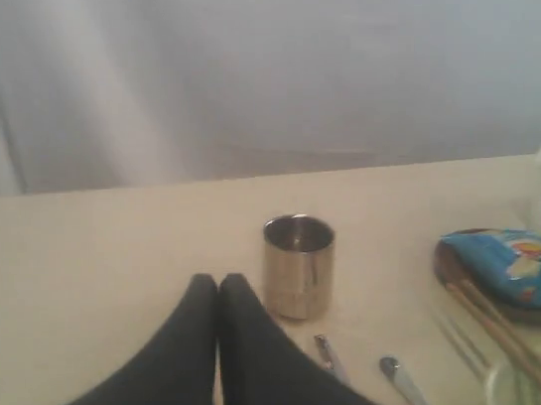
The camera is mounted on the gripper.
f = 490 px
estimated width of the cup (inches) = 2.4
the cup vs the spoon located at [398, 376] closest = spoon
the cup longest dimension (inches) = 3.8
distance the spoon located at [398, 376] to the cup located at [299, 240] (inches) = 5.7
